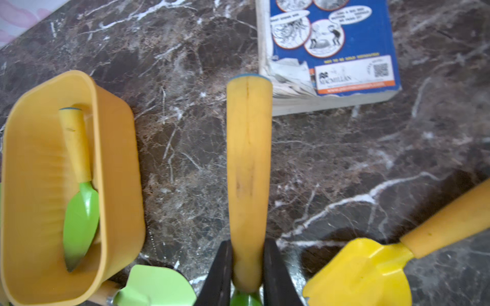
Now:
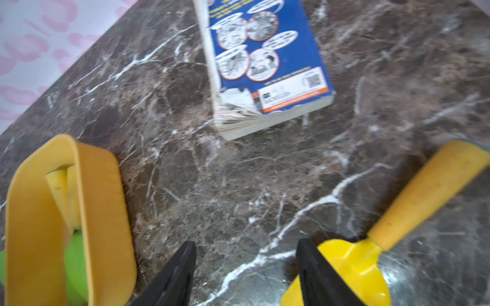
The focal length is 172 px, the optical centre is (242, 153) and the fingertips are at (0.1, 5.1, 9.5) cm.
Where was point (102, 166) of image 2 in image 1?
[119, 115]
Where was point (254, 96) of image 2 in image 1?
[311, 72]
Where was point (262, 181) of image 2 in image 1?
[295, 167]
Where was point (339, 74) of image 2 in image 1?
[403, 69]
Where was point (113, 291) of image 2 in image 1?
[124, 249]
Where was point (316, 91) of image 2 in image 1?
[381, 82]
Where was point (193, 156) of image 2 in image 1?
[222, 126]
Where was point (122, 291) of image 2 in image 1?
[131, 250]
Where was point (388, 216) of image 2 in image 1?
[429, 227]
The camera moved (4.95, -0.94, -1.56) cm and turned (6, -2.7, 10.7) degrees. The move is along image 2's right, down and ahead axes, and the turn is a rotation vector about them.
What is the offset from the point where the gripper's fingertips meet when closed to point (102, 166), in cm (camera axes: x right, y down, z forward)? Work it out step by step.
Same point in image 1: (119, 115)
Lens distortion: small
Corrected for the turn = (119, 115) rotated by (-6, 2.7, -10.7) degrees = (129, 156)
Parallax in x = 129 − 102 = 27 px
Pixels from centre = 129 − 242 = -113 px
Depth = (focal length × move right − pixels from centre × move ahead) ÷ parallax = (172 × 4.95 − (-113) × (-1.56)) ÷ 27 = (851.4 − 176.28) ÷ 27 = 675.12 ÷ 27 = 25.0 cm
Right of the camera ≈ -20.5 cm
Down from the camera ≈ 1.7 cm
From the fingertips = (right, down, depth) − fingertips = (-20.5, 1.7, 25.0) − (0.1, 5.1, 9.5) = (-20.6, -3.4, 15.5) cm
Would the fingertips close on that exact spot? no
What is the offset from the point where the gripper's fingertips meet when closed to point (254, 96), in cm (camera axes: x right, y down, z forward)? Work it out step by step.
Same point in image 1: (311, 72)
Lens distortion: small
Corrected for the turn = (311, 72) rotated by (-6, 2.7, -10.7) degrees = (303, 80)
Parallax in x = 303 − 254 = 49 px
Pixels from centre = 303 − 242 = 61 px
Depth = (focal length × move right − pixels from centre × move ahead) ÷ parallax = (172 × 4.95 − 61 × (-1.56)) ÷ 49 = (851.4 − (-95.16)) ÷ 49 = 946.56 ÷ 49 = 19.3 cm
Right of the camera ≈ 1.3 cm
Down from the camera ≈ -6.0 cm
From the fingertips = (right, down, depth) − fingertips = (1.3, -6.0, 19.3) − (0.1, 5.1, 9.5) = (1.2, -11.1, 9.8) cm
Would the fingertips close on that exact spot? no
